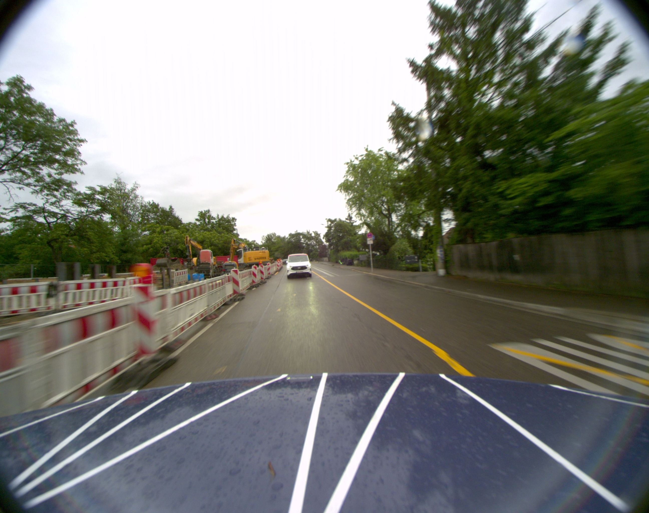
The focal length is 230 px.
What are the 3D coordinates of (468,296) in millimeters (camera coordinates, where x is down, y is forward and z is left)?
(1268, 7700, -4819)

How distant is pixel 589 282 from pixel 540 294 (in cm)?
114

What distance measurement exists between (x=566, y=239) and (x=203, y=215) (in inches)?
2085

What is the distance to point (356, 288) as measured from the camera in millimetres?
11303

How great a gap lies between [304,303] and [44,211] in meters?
29.6

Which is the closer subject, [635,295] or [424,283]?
[635,295]

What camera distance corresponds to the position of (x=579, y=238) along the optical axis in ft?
21.1

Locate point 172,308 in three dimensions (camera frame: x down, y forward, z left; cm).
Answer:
(97, 445, 300)

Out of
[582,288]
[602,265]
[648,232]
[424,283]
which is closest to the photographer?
[648,232]

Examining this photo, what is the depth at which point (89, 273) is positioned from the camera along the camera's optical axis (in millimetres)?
9787

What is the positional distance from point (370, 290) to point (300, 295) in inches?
129

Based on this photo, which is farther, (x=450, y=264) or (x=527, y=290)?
(x=450, y=264)

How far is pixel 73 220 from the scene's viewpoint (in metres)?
22.0

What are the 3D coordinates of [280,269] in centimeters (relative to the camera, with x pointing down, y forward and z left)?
(142, 3110, 618)

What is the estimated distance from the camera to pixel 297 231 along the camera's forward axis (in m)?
71.8

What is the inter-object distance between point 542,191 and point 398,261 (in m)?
12.1

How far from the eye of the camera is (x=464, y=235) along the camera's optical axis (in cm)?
1084

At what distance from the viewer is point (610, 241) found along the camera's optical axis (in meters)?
5.83

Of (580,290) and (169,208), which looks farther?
(169,208)

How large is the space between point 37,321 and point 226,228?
49.2m

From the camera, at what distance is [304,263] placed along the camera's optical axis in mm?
18120

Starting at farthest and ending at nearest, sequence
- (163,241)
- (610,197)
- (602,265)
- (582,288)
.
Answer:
(163,241) → (582,288) → (602,265) → (610,197)

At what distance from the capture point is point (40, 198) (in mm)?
21885
